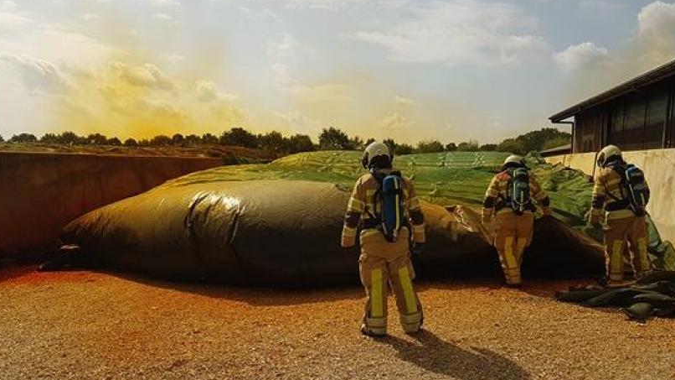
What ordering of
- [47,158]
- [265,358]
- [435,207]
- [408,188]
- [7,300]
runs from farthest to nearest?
[47,158]
[435,207]
[7,300]
[408,188]
[265,358]

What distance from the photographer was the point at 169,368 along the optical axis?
431cm

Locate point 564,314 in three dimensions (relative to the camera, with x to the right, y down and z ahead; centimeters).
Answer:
(246, 135, 579)

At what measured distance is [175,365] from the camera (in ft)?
14.4

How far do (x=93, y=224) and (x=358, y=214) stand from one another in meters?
5.67

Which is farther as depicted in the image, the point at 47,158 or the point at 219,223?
the point at 47,158

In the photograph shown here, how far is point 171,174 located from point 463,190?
6841mm

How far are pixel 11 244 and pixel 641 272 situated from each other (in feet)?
32.7

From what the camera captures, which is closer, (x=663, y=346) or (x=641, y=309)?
(x=663, y=346)

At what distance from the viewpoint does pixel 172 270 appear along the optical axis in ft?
25.3

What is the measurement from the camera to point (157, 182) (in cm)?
1212

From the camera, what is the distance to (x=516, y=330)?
524cm

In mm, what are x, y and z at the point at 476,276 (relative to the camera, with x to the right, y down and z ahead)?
(2018, 1248, 7760)

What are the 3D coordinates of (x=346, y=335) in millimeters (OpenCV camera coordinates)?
(84, 1384, 5111)

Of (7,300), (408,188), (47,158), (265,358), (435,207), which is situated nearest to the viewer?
(265,358)

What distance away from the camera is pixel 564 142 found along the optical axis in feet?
127

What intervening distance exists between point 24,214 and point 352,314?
22.2 feet

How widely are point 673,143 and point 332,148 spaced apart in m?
18.5

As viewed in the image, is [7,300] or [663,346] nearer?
[663,346]

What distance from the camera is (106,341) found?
5011 millimetres

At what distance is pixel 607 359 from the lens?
4.45 meters

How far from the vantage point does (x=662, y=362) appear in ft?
14.3

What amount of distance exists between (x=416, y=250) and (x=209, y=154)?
518 inches
